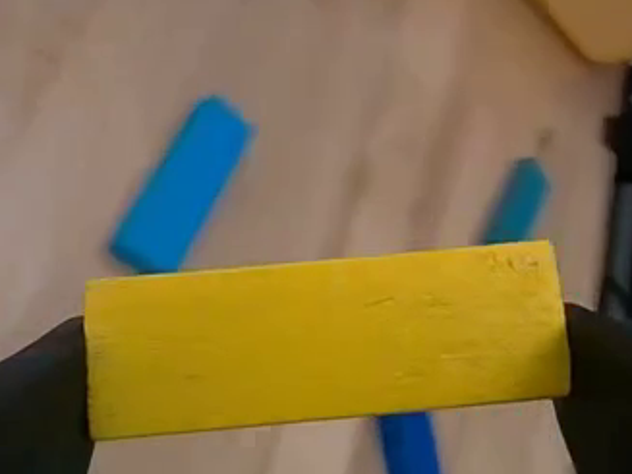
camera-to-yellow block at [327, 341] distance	9.5 cm
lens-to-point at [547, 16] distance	47.1 cm
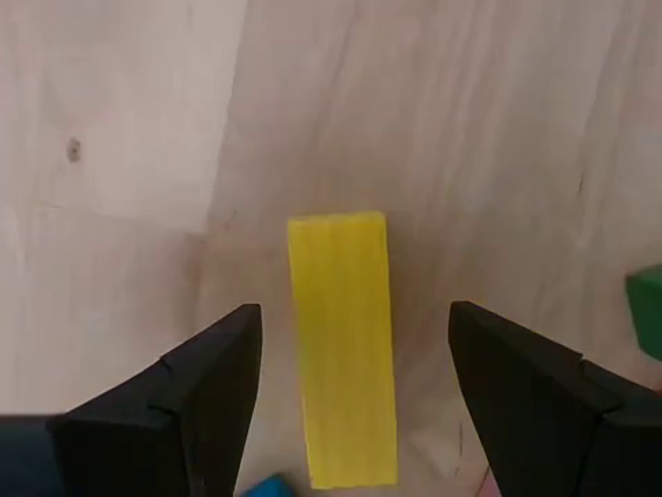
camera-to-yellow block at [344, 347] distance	10.7 cm
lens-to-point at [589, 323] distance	13.0 cm
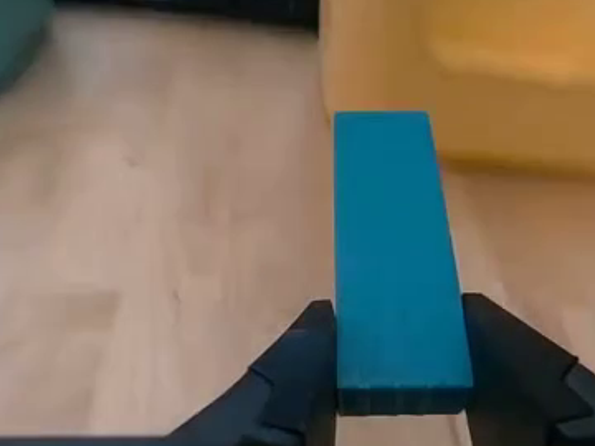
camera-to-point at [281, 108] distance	36.9 cm
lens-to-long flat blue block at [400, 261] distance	9.9 cm
